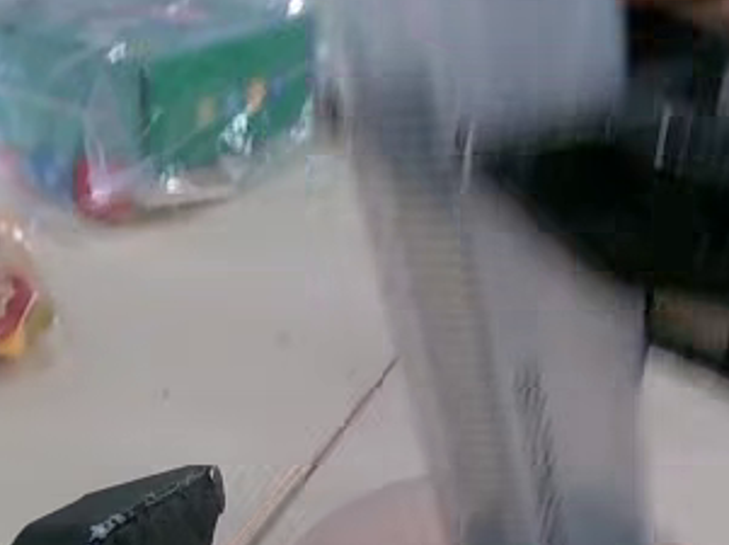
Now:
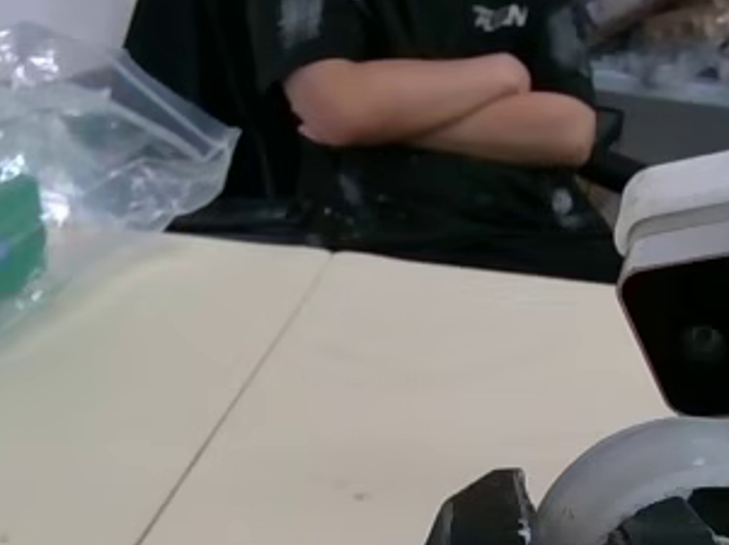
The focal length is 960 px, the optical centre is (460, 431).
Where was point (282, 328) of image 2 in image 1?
hidden
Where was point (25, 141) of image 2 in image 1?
out of view
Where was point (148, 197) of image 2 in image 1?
hidden
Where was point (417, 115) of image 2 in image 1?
out of view
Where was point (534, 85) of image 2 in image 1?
out of view
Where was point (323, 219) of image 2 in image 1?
hidden
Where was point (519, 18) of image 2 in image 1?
out of view
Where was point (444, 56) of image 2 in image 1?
out of view
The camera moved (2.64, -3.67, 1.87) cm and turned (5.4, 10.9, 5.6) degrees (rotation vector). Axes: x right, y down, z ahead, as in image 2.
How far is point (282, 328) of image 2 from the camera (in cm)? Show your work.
Same point in image 1: hidden, so can't triangulate
Estimated depth ≈ 58.7 cm
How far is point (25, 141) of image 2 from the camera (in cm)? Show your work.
Same point in image 1: out of view, so can't triangulate
Estimated depth ≈ 59.0 cm
